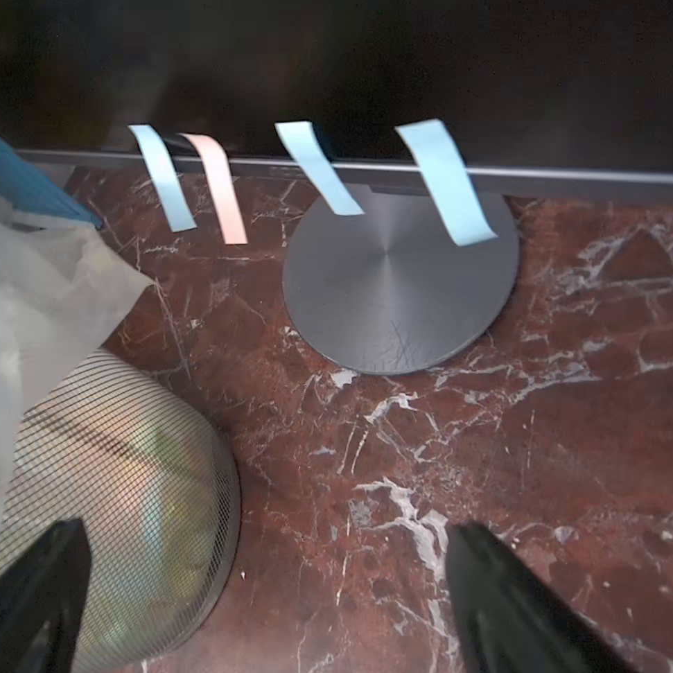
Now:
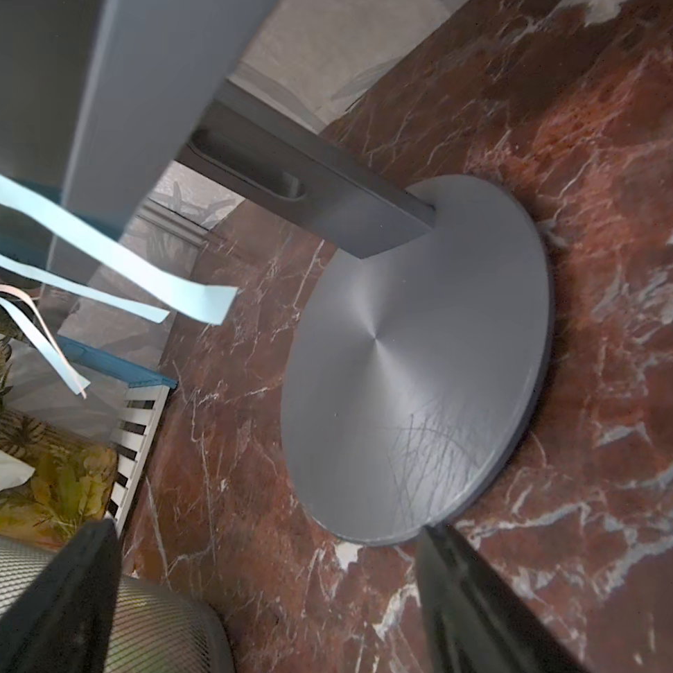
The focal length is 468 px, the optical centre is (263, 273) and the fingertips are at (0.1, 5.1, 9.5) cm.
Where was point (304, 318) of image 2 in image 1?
[307, 218]
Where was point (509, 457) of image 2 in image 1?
[475, 341]
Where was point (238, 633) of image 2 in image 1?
[226, 422]
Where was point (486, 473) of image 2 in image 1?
[464, 345]
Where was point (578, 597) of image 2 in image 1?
[500, 403]
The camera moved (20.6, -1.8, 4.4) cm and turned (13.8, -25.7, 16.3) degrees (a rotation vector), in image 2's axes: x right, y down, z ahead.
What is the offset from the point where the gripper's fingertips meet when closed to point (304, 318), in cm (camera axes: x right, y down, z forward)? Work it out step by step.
Same point in image 1: (307, 218)
Lens distortion: small
Corrected for the turn = (307, 218) rotated by (-13.8, 25.7, -16.3) degrees = (538, 287)
Shift in x = 538 − 304 = 234 px
Pixels from centre = 538 − 263 = 275 px
Depth = (focal length × move right − pixels from centre × move ahead) / shift = (468 × 20.6 − 275 × 4.4) / 234 = (9640.8 − 1210) / 234 = 8430.8 / 234 = 36.0 cm
Right of the camera ≈ 3.2 cm
Down from the camera ≈ 3.2 cm
From the fingertips = (right, down, depth) − fingertips = (3.2, 3.2, 36.0) − (0.1, 5.1, 9.5) = (3.1, -1.9, 26.5) cm
Is that point where the fingertips would close? no
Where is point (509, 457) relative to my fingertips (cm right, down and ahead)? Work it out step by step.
Same point in image 1: (475, 341)
Lens distortion: small
Corrected for the turn = (475, 341) rotated by (-13.8, 25.7, -16.3) degrees = (891, 384)
Shift in x = 891 − 509 = 382 px
Pixels from centre = 891 − 263 = 628 px
Depth = (focal length × move right − pixels from centre × move ahead) / shift = (468 × 20.6 − 628 × 4.4) / 382 = (9640.8 − 2763.2) / 382 = 6877.6 / 382 = 18.0 cm
Right of the camera ≈ 9.5 cm
Down from the camera ≈ 6.6 cm
From the fingertips = (right, down, depth) − fingertips = (9.5, 6.6, 18.0) − (0.1, 5.1, 9.5) = (9.4, 1.5, 8.5) cm
Is that point where the fingertips would close? no
